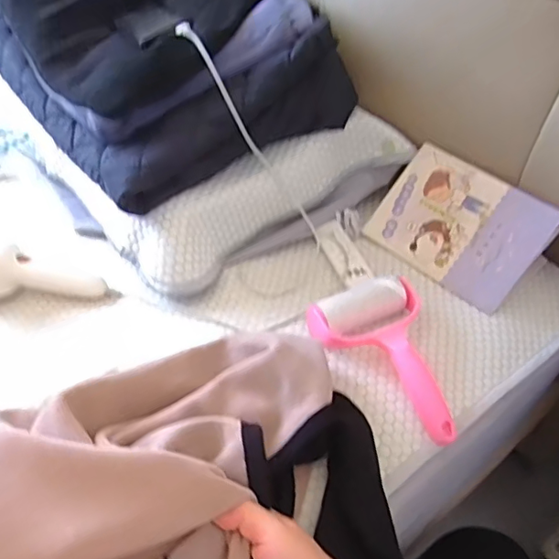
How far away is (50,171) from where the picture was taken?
0.81 metres

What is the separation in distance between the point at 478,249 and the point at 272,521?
0.43 meters

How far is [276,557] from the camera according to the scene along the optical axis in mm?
355

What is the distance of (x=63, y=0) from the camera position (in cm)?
77.8

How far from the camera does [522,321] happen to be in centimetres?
62.0

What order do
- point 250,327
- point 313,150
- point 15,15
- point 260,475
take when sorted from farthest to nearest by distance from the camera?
point 15,15 > point 313,150 > point 250,327 > point 260,475

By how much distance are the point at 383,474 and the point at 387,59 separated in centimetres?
50.0

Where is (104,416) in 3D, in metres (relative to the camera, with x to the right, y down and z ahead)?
(-0.135, 0.108, 0.424)

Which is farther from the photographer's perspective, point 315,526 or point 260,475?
point 315,526

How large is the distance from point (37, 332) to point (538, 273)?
0.60m

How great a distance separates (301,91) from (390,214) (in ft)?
0.60

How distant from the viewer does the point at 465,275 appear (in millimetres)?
649

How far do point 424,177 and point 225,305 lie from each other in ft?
0.99

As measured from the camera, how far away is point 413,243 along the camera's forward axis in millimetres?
689

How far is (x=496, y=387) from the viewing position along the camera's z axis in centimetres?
56.0

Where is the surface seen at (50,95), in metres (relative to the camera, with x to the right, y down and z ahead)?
(-0.272, -0.215, 0.709)

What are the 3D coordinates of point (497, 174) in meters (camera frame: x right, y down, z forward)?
(0.265, -0.124, 0.667)

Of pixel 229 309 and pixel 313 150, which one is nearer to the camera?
pixel 229 309

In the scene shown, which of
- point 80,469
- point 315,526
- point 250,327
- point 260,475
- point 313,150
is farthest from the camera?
point 313,150

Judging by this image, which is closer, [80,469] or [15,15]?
[80,469]

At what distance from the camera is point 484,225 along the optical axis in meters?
0.65

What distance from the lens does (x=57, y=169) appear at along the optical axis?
31.93 inches

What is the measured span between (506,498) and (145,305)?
619mm
